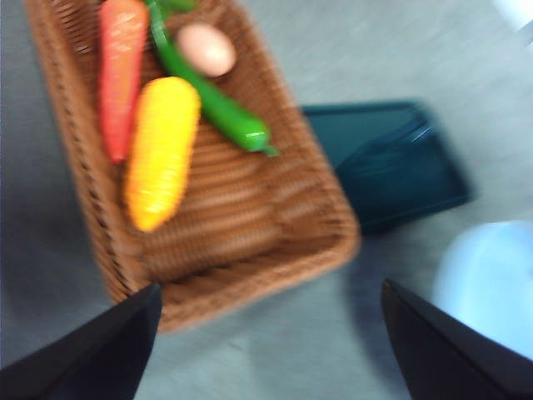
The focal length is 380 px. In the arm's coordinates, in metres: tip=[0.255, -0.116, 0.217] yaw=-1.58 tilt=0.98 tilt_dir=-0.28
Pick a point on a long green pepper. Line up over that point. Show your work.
Long green pepper: pixel (217, 104)
Going straight down, the gripper lands at: (174, 377)
Offset right in the picture: about 0.000 m
Offset up in the picture: about 0.224 m
Picture right, in the arm's axes = (cos(yaw), sin(yaw)) = (cos(-1.58), sin(-1.58)) = (-0.009, -1.000)
Picture up, in the arm's axes = (-sin(yaw), cos(yaw)) = (1.000, -0.009)
Move = offset right * picture right + offset up * picture up = 0.000 * (-0.009, -1.000) + 0.224 * (1.000, -0.009) = (0.224, -0.002) m
Target = tip + move = (0.255, -0.116) + (0.224, -0.002) = (0.479, -0.118) m
Length of the move = sqrt(0.224^2 + (-0.002)^2) = 0.224 m
Lined up to begin with (within 0.02 m)? 0.224 >= 0.02, so no
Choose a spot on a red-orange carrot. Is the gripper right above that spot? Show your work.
Red-orange carrot: pixel (121, 75)
Going straight down, the gripper lands at: (174, 377)
Offset right in the picture: about -0.083 m
Offset up in the picture: about 0.213 m
Picture right, in the arm's axes = (cos(yaw), sin(yaw)) = (cos(-1.58), sin(-1.58)) = (-0.009, -1.000)
Picture up, in the arm's axes = (-sin(yaw), cos(yaw)) = (1.000, -0.009)
Move = offset right * picture right + offset up * picture up = -0.083 * (-0.009, -1.000) + 0.213 * (1.000, -0.009) = (0.214, 0.081) m
Target = tip + move = (0.255, -0.116) + (0.214, 0.081) = (0.469, -0.035) m
Length of the move = sqrt(0.214^2 + 0.081^2) = 0.229 m
Lined up (within 0.02 m)? 0.229 >= 0.02, so no
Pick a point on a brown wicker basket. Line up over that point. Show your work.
Brown wicker basket: pixel (249, 275)
Going straight down, the gripper lands at: (174, 377)
Offset right in the picture: about 0.035 m
Offset up in the picture: about 0.060 m
Picture right, in the arm's axes = (cos(yaw), sin(yaw)) = (cos(-1.58), sin(-1.58)) = (-0.009, -1.000)
Picture up, in the arm's axes = (-sin(yaw), cos(yaw)) = (1.000, -0.009)
Move = offset right * picture right + offset up * picture up = 0.035 * (-0.009, -1.000) + 0.060 * (1.000, -0.009) = (0.060, -0.036) m
Target = tip + move = (0.255, -0.116) + (0.060, -0.036) = (0.315, -0.152) m
Length of the move = sqrt(0.060^2 + (-0.036)^2) = 0.070 m
Lined up to begin with (within 0.02 m)? 0.070 >= 0.02, so no
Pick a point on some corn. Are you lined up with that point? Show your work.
Corn: pixel (163, 150)
Going straight down, the gripper lands at: (174, 377)
Offset right in the picture: about -0.039 m
Offset up in the picture: about 0.147 m
Picture right, in the arm's axes = (cos(yaw), sin(yaw)) = (cos(-1.58), sin(-1.58)) = (-0.009, -1.000)
Picture up, in the arm's axes = (-sin(yaw), cos(yaw)) = (1.000, -0.009)
Move = offset right * picture right + offset up * picture up = -0.039 * (-0.009, -1.000) + 0.147 * (1.000, -0.009) = (0.147, 0.038) m
Target = tip + move = (0.255, -0.116) + (0.147, 0.038) = (0.402, -0.078) m
Length of the move = sqrt(0.147^2 + 0.038^2) = 0.152 m
Lined up (within 0.02 m)? 0.152 >= 0.02, so no
